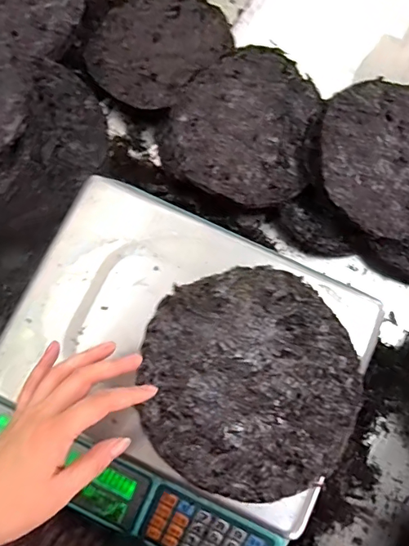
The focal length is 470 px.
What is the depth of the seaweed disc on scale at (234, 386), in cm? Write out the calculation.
Opposite edges: (249, 267), (249, 502)
Actual span: about 21.3 cm
Span in pixels = 502 - 267 = 235 px
Distance = focal length * actual span / span in pixels = 470 * 21.3 / 235 = 42.6 cm
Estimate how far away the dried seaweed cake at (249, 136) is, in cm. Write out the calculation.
Opposite edges: (162, 126), (314, 126)
Actual span: about 19.8 cm
Span in pixels = 314 - 162 = 152 px
Distance = focal length * actual span / span in pixels = 470 * 19.8 / 152 = 61.2 cm
